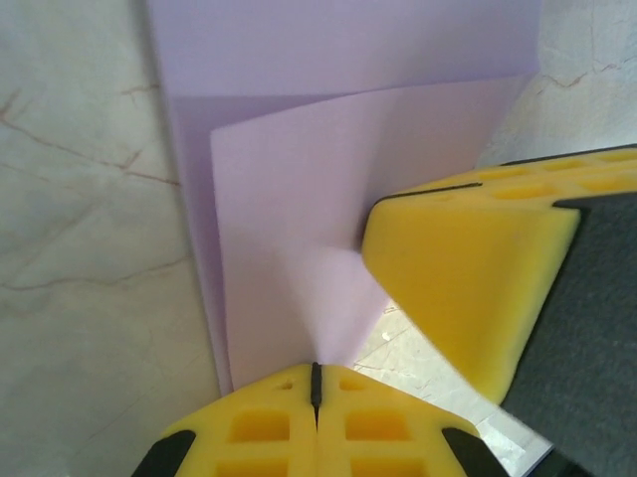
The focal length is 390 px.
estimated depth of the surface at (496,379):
6.3 cm
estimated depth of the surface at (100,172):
5.4 cm
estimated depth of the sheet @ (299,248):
7.8 cm
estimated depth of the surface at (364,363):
10.6 cm
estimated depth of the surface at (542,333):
5.8 cm
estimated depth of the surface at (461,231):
6.4 cm
